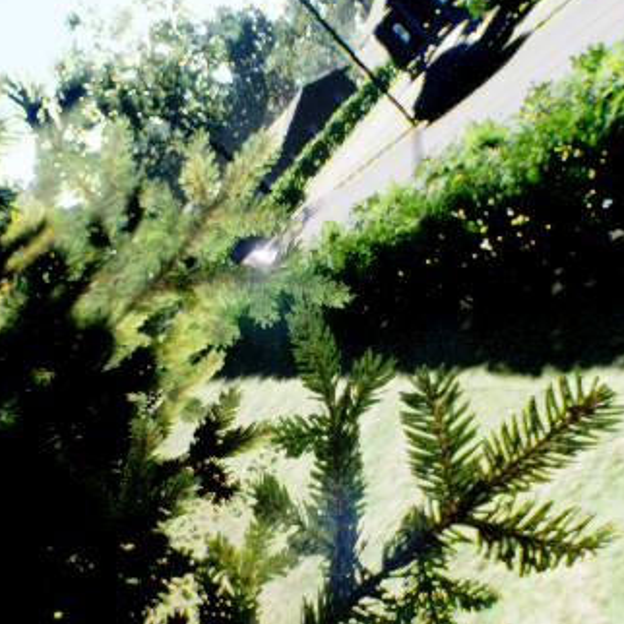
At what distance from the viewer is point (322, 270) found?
1051 centimetres

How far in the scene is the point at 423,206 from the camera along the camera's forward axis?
291 inches

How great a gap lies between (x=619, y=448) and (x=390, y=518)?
2.51 m

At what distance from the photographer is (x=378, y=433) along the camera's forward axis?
802 centimetres

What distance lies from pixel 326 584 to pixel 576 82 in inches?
200

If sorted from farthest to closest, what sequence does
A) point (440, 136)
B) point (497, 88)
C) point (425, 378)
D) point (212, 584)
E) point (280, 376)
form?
1. point (440, 136)
2. point (497, 88)
3. point (280, 376)
4. point (212, 584)
5. point (425, 378)

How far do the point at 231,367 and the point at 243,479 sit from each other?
10351 millimetres

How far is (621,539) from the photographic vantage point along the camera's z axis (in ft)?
12.8

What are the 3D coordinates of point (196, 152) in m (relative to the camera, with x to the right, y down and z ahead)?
(-0.83, -1.10, 4.65)

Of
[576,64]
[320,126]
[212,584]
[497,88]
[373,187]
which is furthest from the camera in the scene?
[320,126]

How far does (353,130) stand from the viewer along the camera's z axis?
6588 centimetres

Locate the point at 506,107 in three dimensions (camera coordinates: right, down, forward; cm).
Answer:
(476, -488, 1634)

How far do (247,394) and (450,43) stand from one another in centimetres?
1448

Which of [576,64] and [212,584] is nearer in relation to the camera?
[212,584]

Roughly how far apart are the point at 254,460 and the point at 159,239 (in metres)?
7.61

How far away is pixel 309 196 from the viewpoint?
5022cm

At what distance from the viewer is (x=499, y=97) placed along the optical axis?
58.9 feet

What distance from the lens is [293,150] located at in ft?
240

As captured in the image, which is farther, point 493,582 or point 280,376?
point 280,376

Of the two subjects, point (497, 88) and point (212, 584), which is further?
point (497, 88)

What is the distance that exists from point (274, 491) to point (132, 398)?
276 centimetres

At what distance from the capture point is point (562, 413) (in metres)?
1.44

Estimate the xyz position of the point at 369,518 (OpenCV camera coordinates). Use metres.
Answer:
(0.62, 2.29, 6.57)
